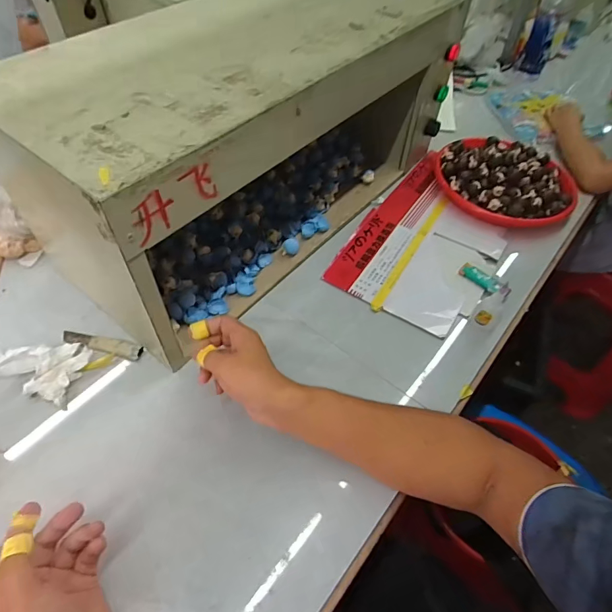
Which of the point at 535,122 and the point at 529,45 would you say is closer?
the point at 535,122

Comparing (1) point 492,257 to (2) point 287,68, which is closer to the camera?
(2) point 287,68

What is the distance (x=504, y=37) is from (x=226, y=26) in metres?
0.93

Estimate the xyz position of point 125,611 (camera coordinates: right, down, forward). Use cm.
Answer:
(-16.9, 28.7, 39.5)

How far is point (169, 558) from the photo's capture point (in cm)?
43.0

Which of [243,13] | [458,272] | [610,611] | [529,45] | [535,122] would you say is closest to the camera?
[610,611]

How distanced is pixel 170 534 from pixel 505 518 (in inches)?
13.43

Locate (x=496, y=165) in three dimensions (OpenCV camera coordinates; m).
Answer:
(0.333, -0.244, 0.733)

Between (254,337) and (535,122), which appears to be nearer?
(254,337)

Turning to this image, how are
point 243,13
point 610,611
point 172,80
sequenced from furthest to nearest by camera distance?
point 243,13 > point 172,80 > point 610,611

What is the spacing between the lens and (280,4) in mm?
596

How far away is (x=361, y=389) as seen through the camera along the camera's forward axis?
0.57 metres

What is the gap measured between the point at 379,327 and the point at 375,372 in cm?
6.8

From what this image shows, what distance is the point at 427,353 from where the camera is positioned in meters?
0.59

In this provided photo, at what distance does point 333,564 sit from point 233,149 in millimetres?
434

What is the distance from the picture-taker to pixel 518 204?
2.240 ft

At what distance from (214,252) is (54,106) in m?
0.28

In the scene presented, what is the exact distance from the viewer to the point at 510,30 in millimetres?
1078

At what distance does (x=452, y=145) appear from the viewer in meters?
0.78

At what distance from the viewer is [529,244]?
2.654 feet

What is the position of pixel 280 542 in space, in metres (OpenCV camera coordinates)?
(-0.027, 0.249, 0.443)

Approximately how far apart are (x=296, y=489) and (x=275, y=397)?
0.410 feet

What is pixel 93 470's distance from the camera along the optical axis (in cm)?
48.4
